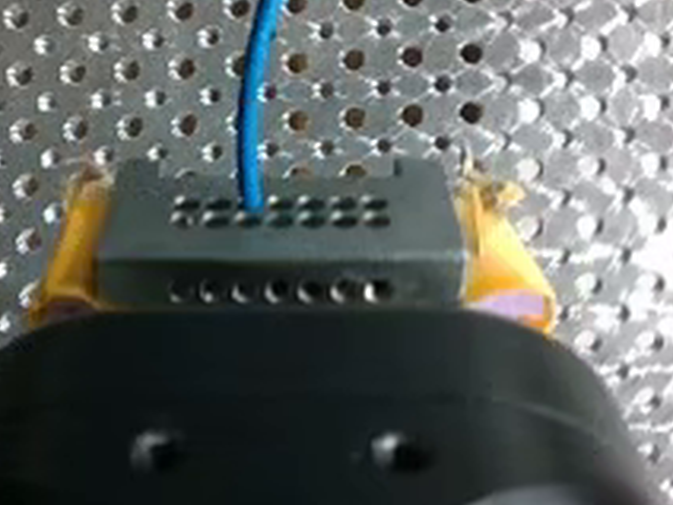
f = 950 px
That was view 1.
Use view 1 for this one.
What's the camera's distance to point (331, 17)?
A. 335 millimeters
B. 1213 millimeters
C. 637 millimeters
A
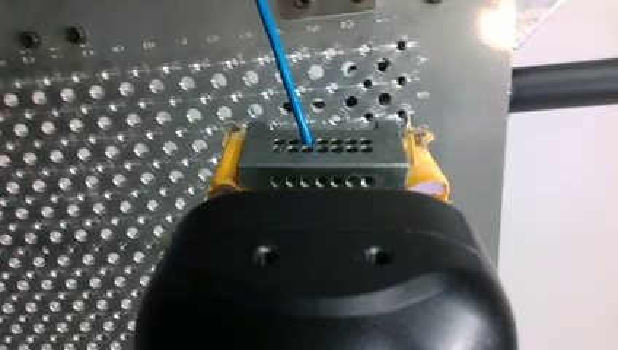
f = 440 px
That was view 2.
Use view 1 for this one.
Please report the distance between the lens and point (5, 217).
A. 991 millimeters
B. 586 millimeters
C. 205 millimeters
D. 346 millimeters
D
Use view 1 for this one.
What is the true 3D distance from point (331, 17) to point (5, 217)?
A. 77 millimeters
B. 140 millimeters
B
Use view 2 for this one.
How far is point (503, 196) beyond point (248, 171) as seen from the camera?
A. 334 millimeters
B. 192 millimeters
B
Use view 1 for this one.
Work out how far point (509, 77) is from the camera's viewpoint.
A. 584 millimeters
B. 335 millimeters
B
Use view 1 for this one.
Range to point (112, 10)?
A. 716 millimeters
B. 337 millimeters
B
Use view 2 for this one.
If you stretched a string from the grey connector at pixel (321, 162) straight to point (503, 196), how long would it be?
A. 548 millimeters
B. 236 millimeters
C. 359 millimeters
B
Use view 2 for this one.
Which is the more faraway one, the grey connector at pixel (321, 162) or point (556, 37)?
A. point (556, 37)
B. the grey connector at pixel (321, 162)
A
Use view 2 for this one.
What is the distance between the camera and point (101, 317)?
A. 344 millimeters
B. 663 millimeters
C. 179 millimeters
A
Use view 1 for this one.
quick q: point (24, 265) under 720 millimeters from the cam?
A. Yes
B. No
A
